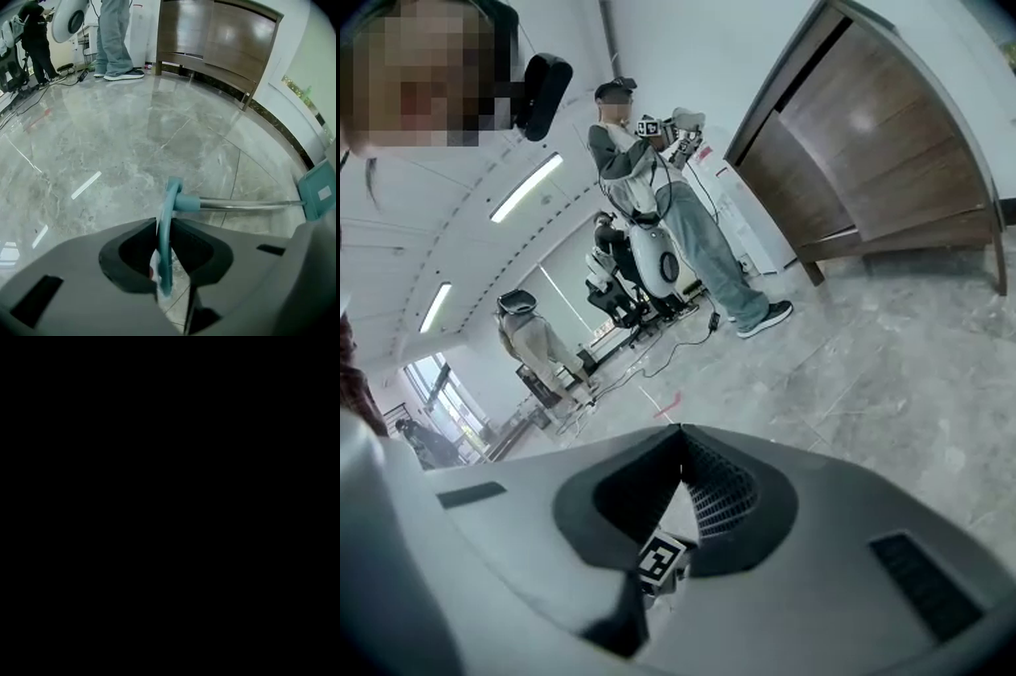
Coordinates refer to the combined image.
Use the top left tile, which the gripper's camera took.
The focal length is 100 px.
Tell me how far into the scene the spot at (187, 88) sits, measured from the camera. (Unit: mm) 542 mm
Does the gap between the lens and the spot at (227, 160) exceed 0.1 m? Yes
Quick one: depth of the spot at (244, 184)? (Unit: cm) 19.8 cm
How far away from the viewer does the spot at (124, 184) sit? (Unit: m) 0.148 m
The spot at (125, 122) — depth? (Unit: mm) 231 mm
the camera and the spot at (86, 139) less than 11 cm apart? No
